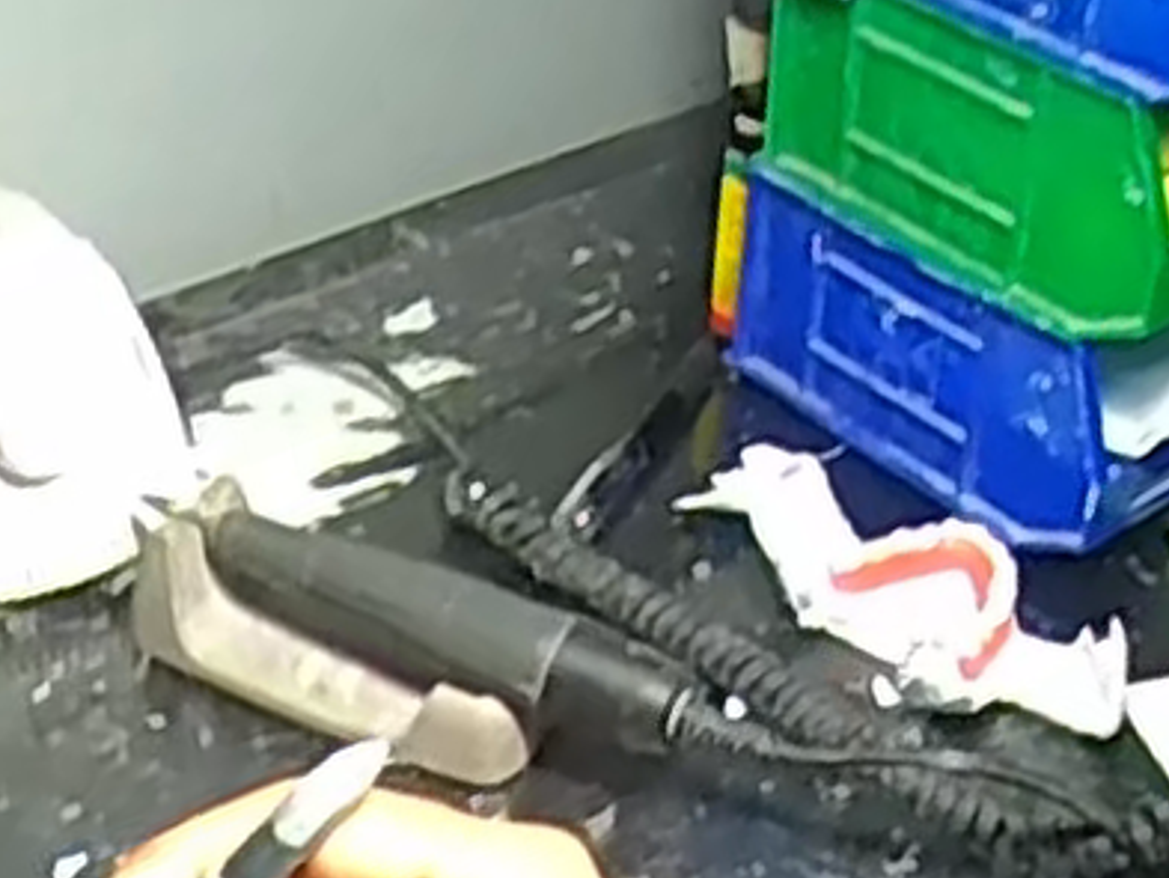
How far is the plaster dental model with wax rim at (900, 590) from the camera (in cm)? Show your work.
Endpoints: (721, 471), (1112, 737)
Physical span ≈ 14.7 cm
Apparent span = √((1112 − 721)² + (737 − 471)²) = 473 px
Focal length ≈ 2000 px
Depth = focal length × physical span ÷ apparent span = 2000 × 14.7 ÷ 473 = 62.2 cm
